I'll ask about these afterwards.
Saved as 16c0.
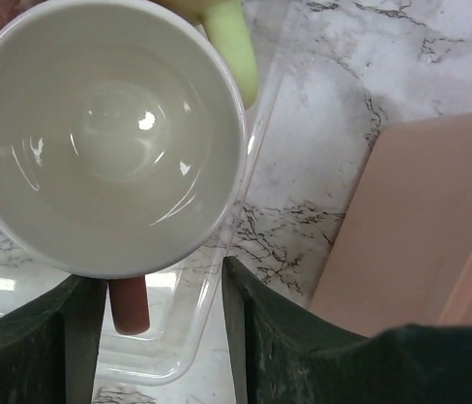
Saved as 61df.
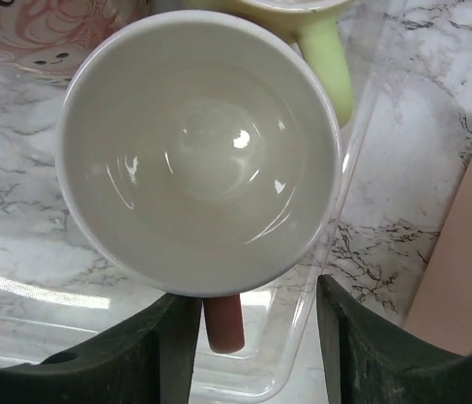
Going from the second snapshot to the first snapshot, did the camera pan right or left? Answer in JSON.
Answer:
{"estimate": "right"}
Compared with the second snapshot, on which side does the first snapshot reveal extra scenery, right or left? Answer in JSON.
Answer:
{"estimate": "right"}
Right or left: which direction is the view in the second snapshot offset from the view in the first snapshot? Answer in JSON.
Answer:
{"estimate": "left"}
